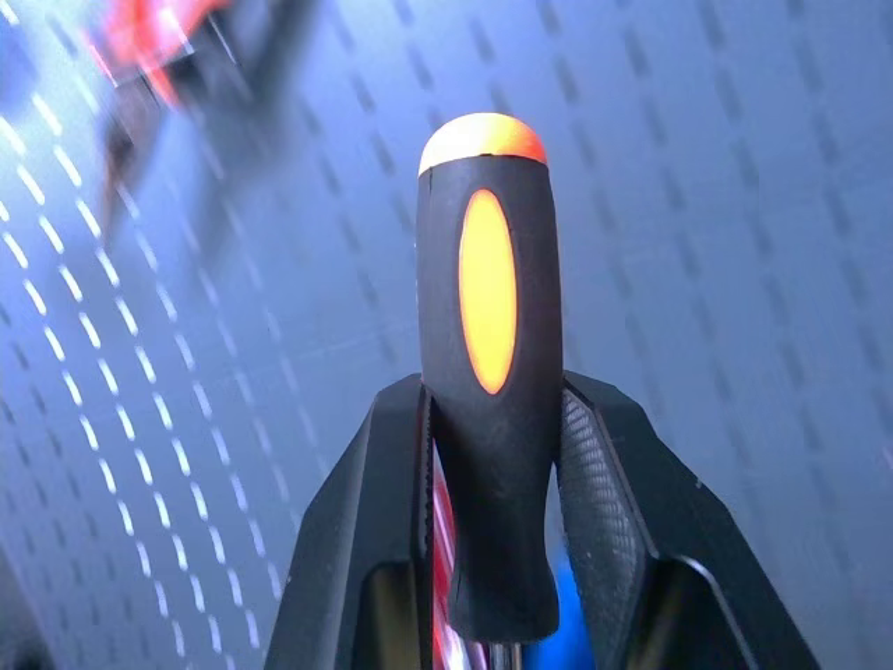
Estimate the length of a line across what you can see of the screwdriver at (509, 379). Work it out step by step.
Real size ≈ 2.1 cm
Endpoints: (424, 383), (559, 377)
Size in the image = √((559 − 424)² + (383 − 377)²) = 135 px
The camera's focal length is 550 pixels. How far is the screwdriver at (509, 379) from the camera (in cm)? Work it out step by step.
Distance = focal length × real size / size in the image = 550 × 2.1 / 135 = 8.6 cm
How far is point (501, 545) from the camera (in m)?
0.087
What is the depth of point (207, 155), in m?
0.205
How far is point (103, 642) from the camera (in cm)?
25.8
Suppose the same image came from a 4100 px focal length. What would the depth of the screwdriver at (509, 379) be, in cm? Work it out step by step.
Distance = focal length × real size / size in the image = 4100 × 2.1 / 135 = 63.8 cm
